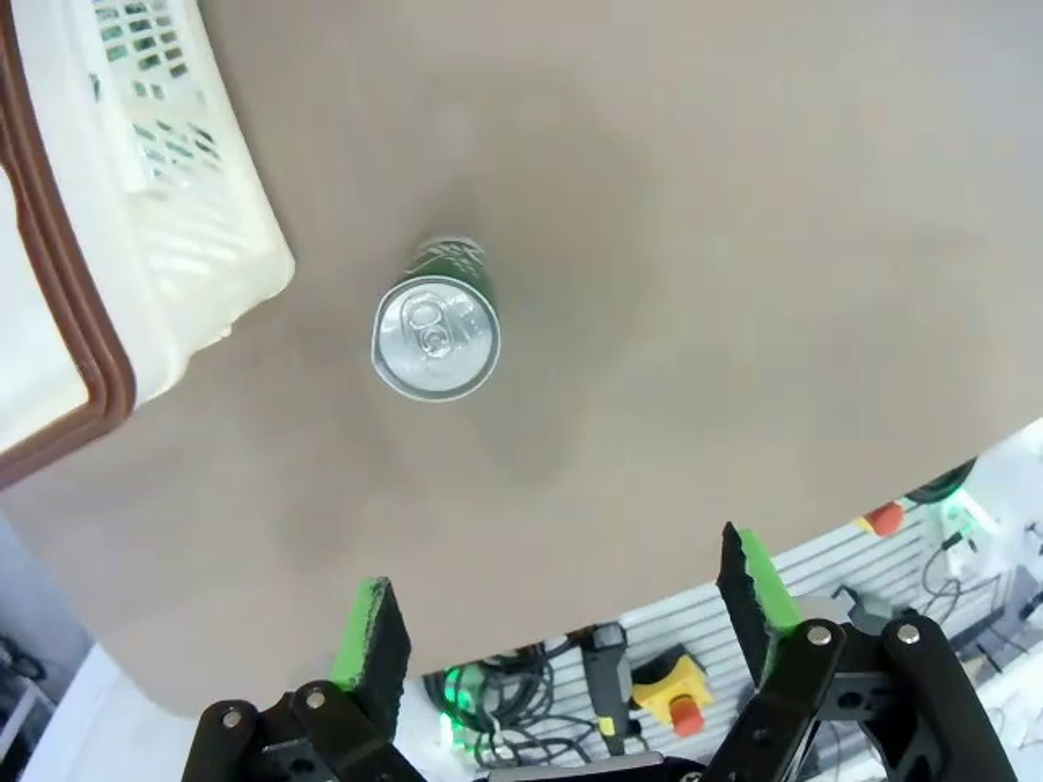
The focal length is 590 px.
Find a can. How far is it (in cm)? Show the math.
Location: (435, 325)
Edge pixels: (375, 320), (497, 320)
Span in pixels = 497 - 375 = 122 px
Actual span ~ 4.8 cm
Depth = focal length * actual span / span in pixels = 590 * 4.8 / 122 = 23.2 cm
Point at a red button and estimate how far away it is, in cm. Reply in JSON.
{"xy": [686, 716], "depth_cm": 60.9}
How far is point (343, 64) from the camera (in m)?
0.293
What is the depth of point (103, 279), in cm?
15.3
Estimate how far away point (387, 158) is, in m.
0.318
